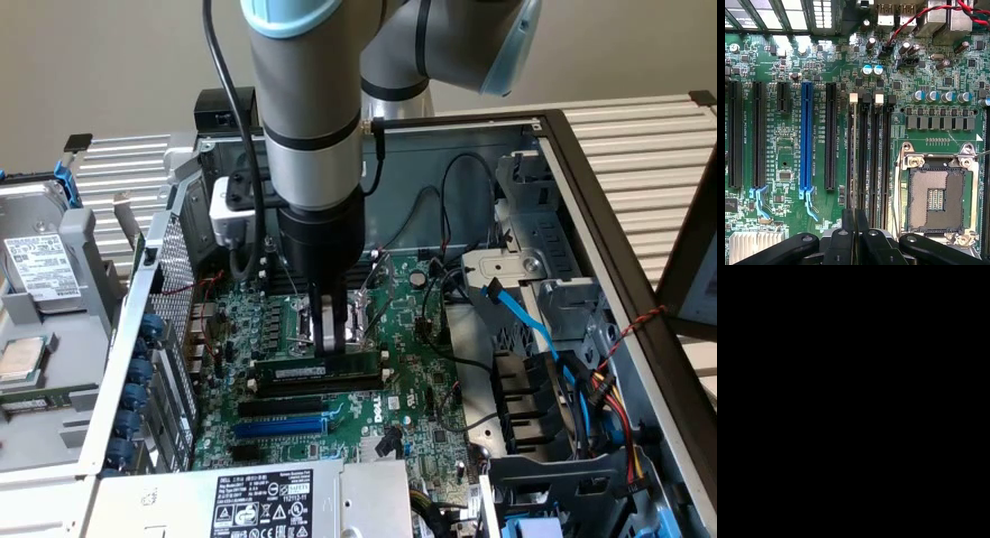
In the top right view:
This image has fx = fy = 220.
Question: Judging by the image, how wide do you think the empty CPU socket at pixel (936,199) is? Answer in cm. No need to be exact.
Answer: 5 cm.

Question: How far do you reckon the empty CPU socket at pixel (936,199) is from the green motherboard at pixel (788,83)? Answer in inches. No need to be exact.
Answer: 7 in.

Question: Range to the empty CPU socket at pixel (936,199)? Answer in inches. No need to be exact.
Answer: 8 in.

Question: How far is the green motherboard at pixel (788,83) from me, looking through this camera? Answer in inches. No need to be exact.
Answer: 7 in.

